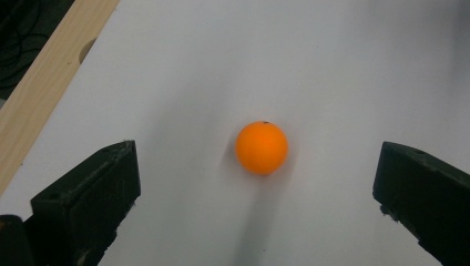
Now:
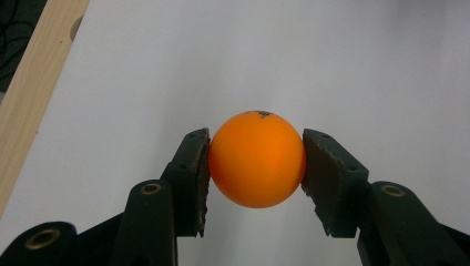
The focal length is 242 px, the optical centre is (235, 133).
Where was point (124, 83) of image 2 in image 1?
[129, 117]
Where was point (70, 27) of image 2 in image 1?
[80, 48]
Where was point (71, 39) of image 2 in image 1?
[79, 61]
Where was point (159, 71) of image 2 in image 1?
[170, 107]
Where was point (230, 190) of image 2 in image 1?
on the gripper
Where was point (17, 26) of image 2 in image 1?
[34, 37]
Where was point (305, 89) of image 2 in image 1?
[338, 147]
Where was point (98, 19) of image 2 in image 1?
[111, 44]
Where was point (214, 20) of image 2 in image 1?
[237, 58]
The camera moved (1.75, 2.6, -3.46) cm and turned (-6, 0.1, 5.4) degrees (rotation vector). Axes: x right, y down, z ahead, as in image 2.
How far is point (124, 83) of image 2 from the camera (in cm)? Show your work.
In image 1: (129, 117)
Lens distortion: small
Corrected for the turn = (129, 117) rotated by (6, -0.1, -5.4) degrees = (125, 102)
Disparity in y = 102 - 83 = 19 px
Pixels from centre = 102 - 133 = -31 px
Depth = (focal length * move down - pixels from centre * move ahead) / disparity = (242 * 2.6 - (-31) * (-3.46)) / 19 = (629.2 - 107.26) / 19 = 521.94 / 19 = 27.5 cm
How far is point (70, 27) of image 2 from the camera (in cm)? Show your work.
In image 1: (80, 48)
Lens distortion: small
Corrected for the turn = (80, 48) rotated by (6, -0.1, -5.4) degrees = (64, 34)
Disparity in y = 34 - 27 = 7 px, too small to triangulate
Depth by eye: about 33.5 cm
